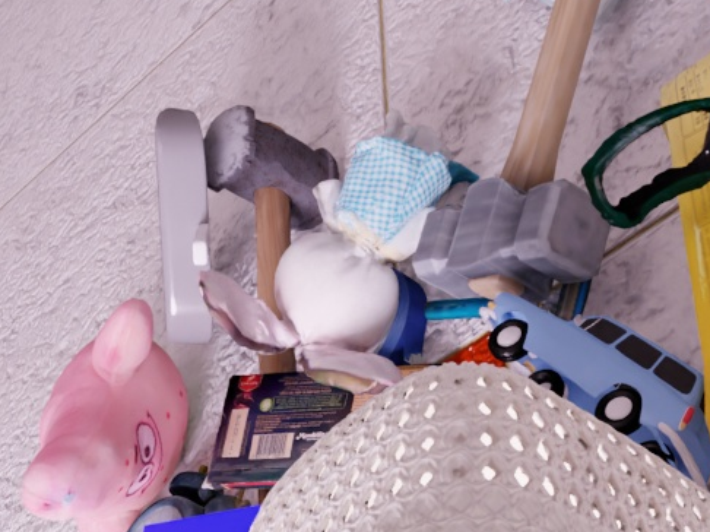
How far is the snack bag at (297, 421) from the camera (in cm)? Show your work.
Opposite edges: (225, 396), (371, 396)
True size ~ 8.7 cm
Size in the image = 371 - 225 = 146 px
Focal length ~ 1340 px
Depth = focal length * true size / size in the image = 1340 * 8.7 / 146 = 79.8 cm
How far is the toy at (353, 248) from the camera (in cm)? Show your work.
Opposite edges: (232, 338), (448, 160)
True size ~ 17.0 cm
Size in the image = sqrt((448 - 232)**2 + (338 - 160)**2) = 280 px
Depth = focal length * true size / size in the image = 1340 * 17.0 / 280 = 81.4 cm
